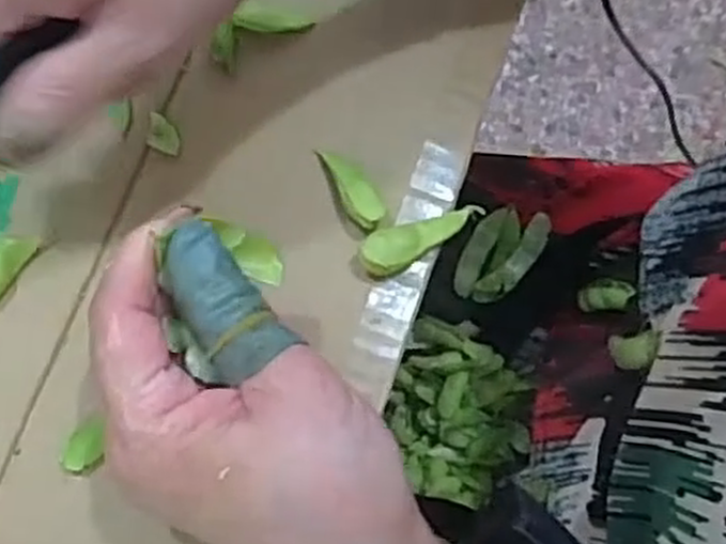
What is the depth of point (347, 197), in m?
0.307
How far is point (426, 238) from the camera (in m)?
0.309
